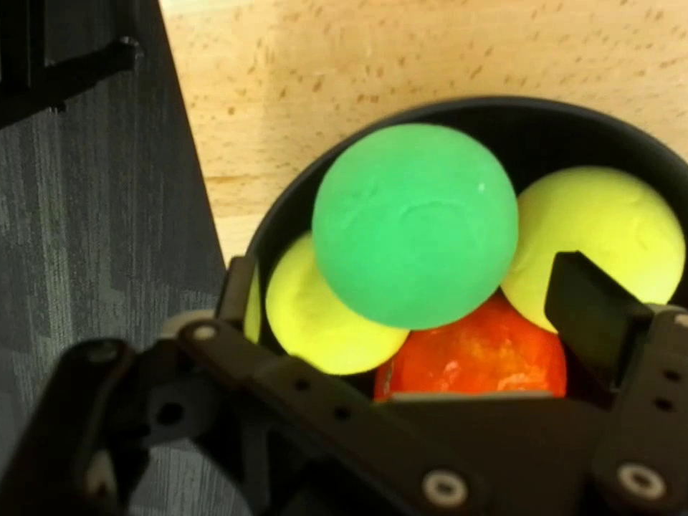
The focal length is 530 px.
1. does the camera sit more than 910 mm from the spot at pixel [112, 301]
yep
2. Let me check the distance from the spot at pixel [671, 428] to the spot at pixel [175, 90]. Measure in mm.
~1133 mm
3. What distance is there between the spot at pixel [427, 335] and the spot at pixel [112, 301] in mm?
~1315 mm
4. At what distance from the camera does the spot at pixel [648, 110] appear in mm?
~209 mm
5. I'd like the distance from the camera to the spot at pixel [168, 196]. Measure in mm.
~1195 mm
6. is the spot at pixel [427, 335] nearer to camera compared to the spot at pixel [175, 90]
yep
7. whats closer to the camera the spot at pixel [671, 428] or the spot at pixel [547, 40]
the spot at pixel [671, 428]
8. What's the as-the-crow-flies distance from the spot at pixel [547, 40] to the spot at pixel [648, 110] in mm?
~49 mm
